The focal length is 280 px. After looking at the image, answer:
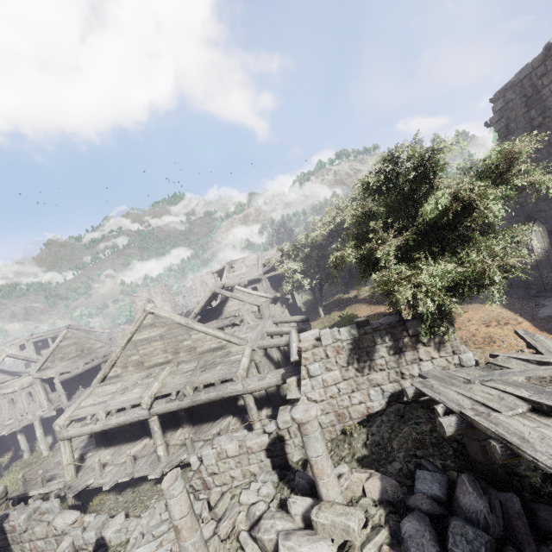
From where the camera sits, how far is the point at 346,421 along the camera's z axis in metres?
8.70

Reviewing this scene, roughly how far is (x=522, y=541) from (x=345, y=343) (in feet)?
16.6

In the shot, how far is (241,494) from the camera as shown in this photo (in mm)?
8227

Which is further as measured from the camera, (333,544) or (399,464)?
(399,464)

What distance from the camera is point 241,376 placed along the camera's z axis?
11.3m

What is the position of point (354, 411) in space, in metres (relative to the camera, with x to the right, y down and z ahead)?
(2.48, 4.26, 8.66)

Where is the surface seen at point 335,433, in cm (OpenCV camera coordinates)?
(187, 498, 873)

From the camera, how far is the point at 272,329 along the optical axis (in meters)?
15.5

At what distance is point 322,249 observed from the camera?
77.2 ft

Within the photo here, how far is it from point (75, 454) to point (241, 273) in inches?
845

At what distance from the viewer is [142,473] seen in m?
11.4

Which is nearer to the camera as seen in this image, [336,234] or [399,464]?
[399,464]

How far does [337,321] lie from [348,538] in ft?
49.8

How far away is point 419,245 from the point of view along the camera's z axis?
782cm

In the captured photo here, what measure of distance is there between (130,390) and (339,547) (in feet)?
36.3

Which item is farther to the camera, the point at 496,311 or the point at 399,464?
the point at 496,311

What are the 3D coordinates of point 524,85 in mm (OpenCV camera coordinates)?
(10114, -7730, 11219)

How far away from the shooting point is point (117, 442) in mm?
14055

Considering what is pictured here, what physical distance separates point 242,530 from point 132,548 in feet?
13.4

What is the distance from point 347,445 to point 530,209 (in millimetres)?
13343

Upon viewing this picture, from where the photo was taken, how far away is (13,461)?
2188 centimetres

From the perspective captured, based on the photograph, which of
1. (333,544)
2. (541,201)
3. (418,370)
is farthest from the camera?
(541,201)

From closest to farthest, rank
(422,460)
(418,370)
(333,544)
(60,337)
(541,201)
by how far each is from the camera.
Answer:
(333,544) → (422,460) → (418,370) → (541,201) → (60,337)
